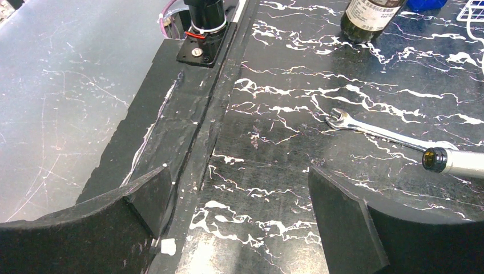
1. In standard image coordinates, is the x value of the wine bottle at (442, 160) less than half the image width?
No.
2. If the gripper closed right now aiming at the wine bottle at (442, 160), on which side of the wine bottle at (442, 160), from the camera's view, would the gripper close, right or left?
Left.
